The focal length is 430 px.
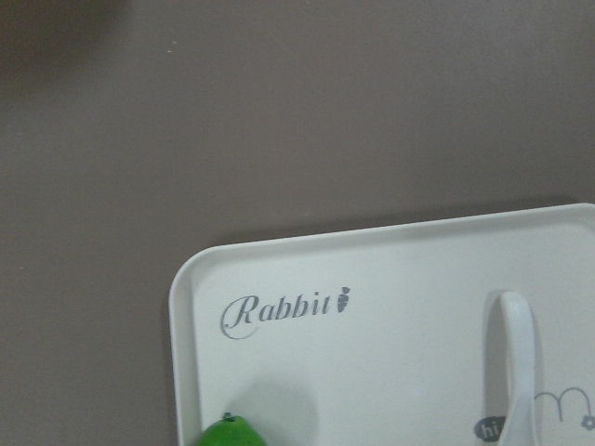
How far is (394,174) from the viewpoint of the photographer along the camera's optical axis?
0.975 feet

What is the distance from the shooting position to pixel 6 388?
0.927 ft

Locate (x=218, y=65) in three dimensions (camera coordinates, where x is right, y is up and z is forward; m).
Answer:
(-0.055, 0.111, 0.300)

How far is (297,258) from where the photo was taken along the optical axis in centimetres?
29.0

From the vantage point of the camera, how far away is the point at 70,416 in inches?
11.11

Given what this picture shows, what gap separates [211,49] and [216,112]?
1.78 inches

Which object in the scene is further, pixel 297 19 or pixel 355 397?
pixel 297 19

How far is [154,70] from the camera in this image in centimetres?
29.9

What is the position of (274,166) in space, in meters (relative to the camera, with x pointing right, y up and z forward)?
(-0.016, 0.040, 0.296)

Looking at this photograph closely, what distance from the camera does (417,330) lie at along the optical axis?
0.288 meters

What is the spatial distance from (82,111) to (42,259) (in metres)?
0.104

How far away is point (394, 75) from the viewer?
30.2 cm

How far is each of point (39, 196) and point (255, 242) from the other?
150 mm

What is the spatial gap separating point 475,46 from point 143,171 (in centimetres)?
24.7

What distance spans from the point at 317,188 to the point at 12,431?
257 millimetres

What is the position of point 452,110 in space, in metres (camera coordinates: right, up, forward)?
(0.107, 0.080, 0.301)

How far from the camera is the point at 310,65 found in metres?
0.301

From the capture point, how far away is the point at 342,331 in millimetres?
287

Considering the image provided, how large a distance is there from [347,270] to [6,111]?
257mm
